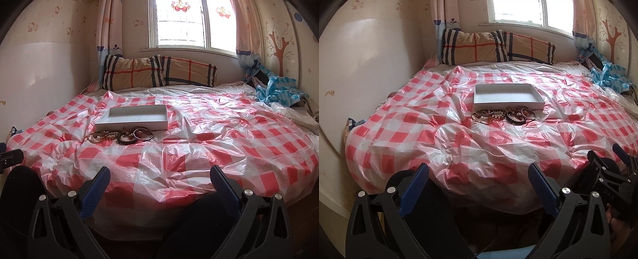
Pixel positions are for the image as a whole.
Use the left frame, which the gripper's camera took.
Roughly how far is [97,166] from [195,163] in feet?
0.725

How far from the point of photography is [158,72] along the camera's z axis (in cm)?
110.5

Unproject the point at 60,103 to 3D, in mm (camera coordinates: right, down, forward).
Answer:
(-910, -277, 823)

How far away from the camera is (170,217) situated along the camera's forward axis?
191 mm

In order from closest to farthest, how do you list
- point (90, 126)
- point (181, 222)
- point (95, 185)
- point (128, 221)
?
point (95, 185) < point (181, 222) < point (128, 221) < point (90, 126)

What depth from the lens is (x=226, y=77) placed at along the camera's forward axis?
1.188m

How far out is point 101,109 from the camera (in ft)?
2.393

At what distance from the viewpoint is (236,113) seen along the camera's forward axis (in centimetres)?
52.6

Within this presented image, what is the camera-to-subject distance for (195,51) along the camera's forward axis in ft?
3.626

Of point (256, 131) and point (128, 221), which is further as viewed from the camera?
point (256, 131)

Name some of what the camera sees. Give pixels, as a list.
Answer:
- box (132,118)
- window (191,23)

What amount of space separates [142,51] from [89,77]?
72.9 centimetres

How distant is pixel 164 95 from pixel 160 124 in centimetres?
56.7

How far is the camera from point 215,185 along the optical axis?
0.091 m

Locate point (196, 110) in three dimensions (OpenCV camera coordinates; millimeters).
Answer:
(171, -113, 560)

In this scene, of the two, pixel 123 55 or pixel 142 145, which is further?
pixel 123 55

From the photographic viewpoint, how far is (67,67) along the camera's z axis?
80.3 centimetres

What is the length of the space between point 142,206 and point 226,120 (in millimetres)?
460
